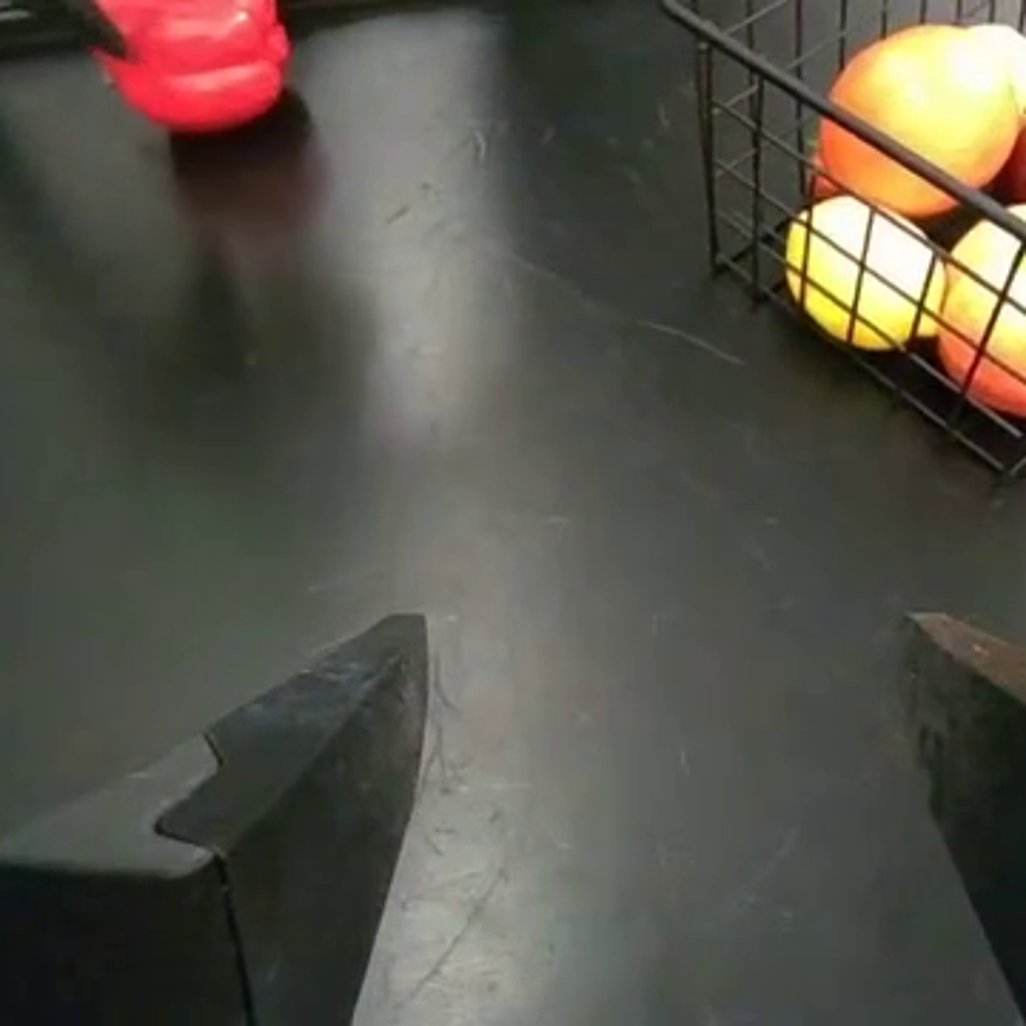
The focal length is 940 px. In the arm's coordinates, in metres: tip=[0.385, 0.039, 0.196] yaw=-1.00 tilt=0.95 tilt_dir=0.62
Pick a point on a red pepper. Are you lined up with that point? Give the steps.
Red pepper: at (198, 58)
Spot straight below the gripper: (676, 948)
Error right in the image ≈ -0.205 m
Error up in the image ≈ 0.363 m
Image right, in the arm's axes = (cos(yaw), sin(yaw)) = (cos(-1.00), sin(-1.00)) = (0.540, -0.841)
Image up, in the arm's axes = (-sin(yaw), cos(yaw)) = (0.841, 0.540)
Move = error right × image right + error up × image up = -0.205 × (0.540, -0.841) + 0.363 × (0.841, 0.540) = (0.195, 0.368) m
Goal = tip + move = (0.385, 0.039) + (0.195, 0.368) = (0.580, 0.407) m
Length of the move = √(0.195² + 0.368²) = 0.416 m
Lined up (within 0.02 m)? 0.416 ≥ 0.02, so no
